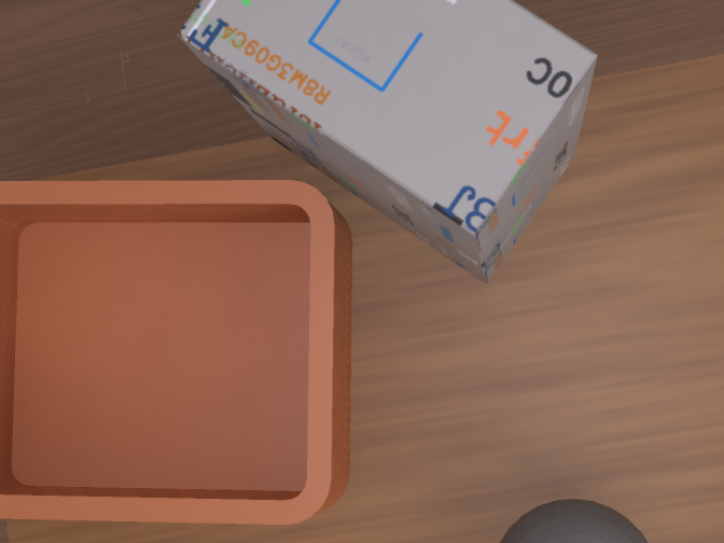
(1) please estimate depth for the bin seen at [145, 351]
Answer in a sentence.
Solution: I'd say 21.7 inches.
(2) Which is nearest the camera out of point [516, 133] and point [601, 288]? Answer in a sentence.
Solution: It's point [516, 133].
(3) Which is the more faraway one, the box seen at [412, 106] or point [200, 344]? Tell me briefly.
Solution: Looks like point [200, 344].
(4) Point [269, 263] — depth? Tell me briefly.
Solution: Roughly 21.6 inches.
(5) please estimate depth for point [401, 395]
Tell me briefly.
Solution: Maybe 21.4 inches.
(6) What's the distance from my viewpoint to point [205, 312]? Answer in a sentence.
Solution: The camera is 21.7 inches from point [205, 312].
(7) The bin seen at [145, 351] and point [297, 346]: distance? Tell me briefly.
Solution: approx 2.2 inches
